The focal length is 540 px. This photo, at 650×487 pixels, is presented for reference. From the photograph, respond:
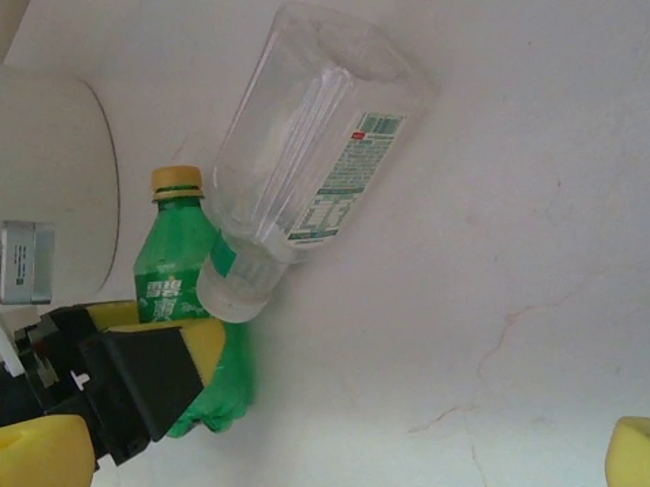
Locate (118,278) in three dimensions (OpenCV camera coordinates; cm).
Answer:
(-19.1, 3.2, 50.2)

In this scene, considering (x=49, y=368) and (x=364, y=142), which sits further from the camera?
(x=49, y=368)

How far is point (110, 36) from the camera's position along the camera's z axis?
0.47m

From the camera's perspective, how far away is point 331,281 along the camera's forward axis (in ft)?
0.93

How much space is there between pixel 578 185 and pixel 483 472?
125 mm

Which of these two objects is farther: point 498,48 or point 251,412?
point 251,412

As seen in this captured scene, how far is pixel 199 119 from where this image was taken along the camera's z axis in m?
0.37

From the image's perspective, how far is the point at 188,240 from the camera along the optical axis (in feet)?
1.04

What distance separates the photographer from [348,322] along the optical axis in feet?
0.91

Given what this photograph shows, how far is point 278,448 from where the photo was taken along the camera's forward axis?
333mm

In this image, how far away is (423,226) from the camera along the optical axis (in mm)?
235

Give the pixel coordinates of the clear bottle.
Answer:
(311,156)

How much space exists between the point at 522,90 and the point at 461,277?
0.08 meters

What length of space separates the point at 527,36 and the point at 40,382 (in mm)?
263

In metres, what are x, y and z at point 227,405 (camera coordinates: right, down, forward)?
(-0.060, 0.100, 0.332)

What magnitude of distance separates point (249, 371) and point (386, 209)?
157 millimetres

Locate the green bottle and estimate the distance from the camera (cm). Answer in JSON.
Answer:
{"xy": [167, 272], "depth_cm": 30.9}

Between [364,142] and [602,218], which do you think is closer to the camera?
[602,218]

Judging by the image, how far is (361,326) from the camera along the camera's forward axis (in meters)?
0.27
